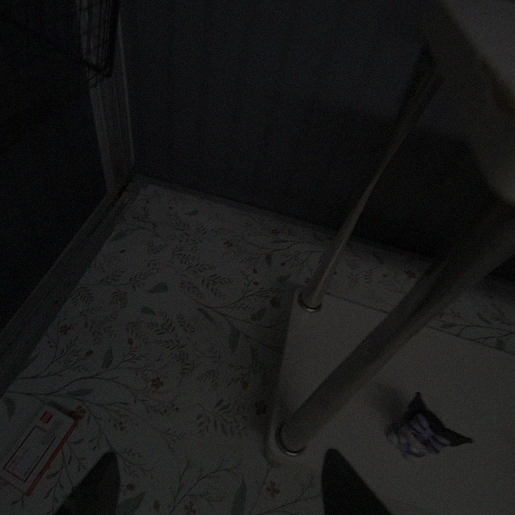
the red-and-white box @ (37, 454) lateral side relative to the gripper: left
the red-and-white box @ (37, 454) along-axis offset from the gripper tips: 6.1 inches
